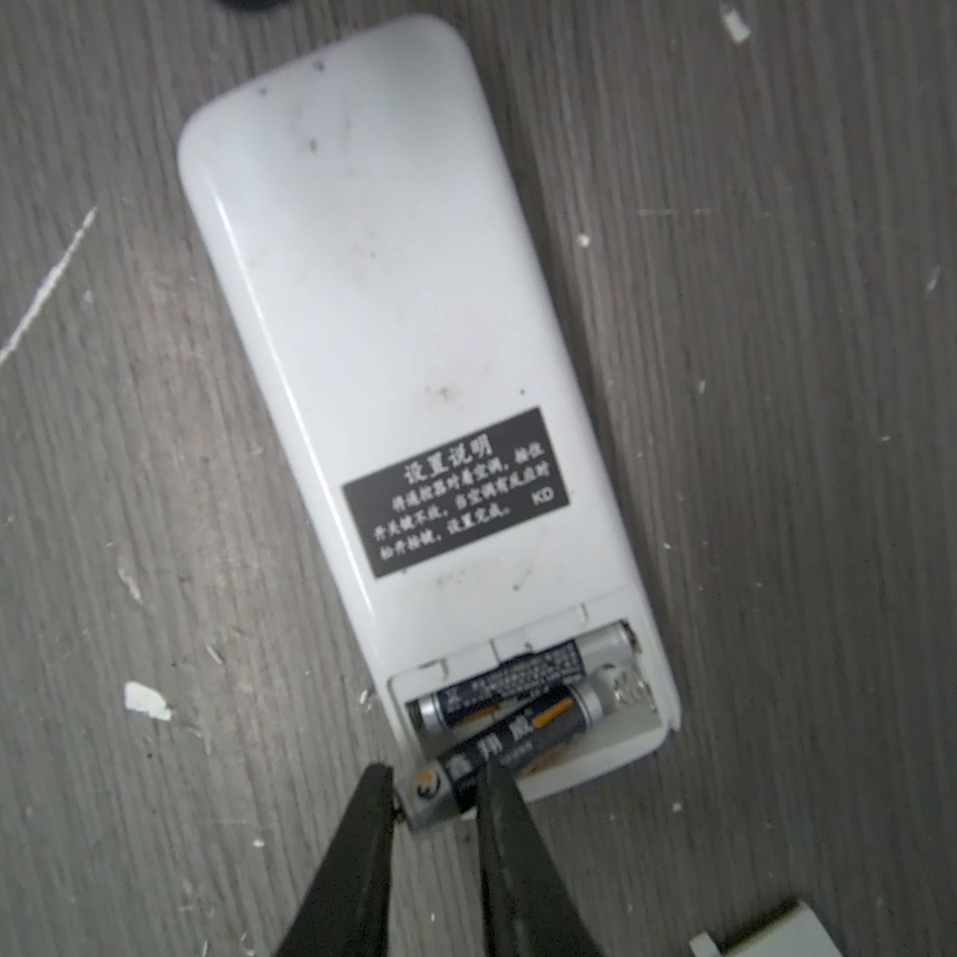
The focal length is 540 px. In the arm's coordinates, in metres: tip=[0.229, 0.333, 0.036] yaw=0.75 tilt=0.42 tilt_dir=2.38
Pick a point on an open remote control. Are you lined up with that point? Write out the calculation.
Open remote control: pixel (371, 332)
Where the gripper would land: (436, 792)
Offset right in the picture ≈ -0.011 m
Offset up in the picture ≈ 0.075 m
Picture right, in the arm's axes = (cos(yaw), sin(yaw)) = (cos(0.75), sin(0.75)) = (0.732, 0.682)
Picture up, in the arm's axes = (-sin(yaw), cos(yaw)) = (-0.682, 0.732)
Move = offset right · picture right + offset up · picture up = -0.011 · (0.732, 0.682) + 0.075 · (-0.682, 0.732) = (-0.059, 0.047) m
New position = tip + move = (0.229, 0.333) + (-0.059, 0.047) = (0.170, 0.380) m
Length of the move = √((-0.059)² + 0.047²) = 0.075 m
Lined up (within 0.02 m)? 0.075 ≥ 0.02, so no
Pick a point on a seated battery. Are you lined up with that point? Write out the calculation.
Seated battery: pixel (504, 684)
Where the gripper would land: (436, 792)
Offset right in the picture ≈ 0.012 m
Offset up in the picture ≈ 0.016 m
Picture right, in the arm's axes = (cos(yaw), sin(yaw)) = (cos(0.75), sin(0.75)) = (0.732, 0.682)
Picture up, in the arm's axes = (-sin(yaw), cos(yaw)) = (-0.682, 0.732)
Move = offset right · picture right + offset up · picture up = 0.012 · (0.732, 0.682) + 0.016 · (-0.682, 0.732) = (-0.002, 0.020) m
New position = tip + move = (0.229, 0.333) + (-0.002, 0.020) = (0.227, 0.353) m
Length of the move = √((-0.002)² + 0.020²) = 0.02010 m
Lined up (within 0.02 m)? 0.02010 ≥ 0.02, so no
